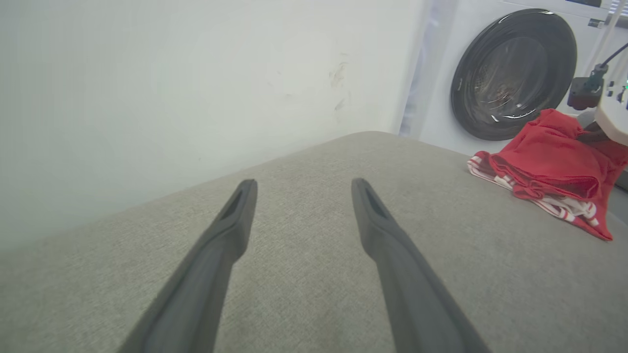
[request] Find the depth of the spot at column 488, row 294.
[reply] 18.5 centimetres
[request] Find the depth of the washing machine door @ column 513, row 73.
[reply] 87.1 centimetres
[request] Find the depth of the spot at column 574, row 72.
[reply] 76.8 centimetres
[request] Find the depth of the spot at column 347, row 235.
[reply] 23.2 centimetres
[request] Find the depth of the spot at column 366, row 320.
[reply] 16.0 centimetres
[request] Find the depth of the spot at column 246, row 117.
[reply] 51.6 centimetres
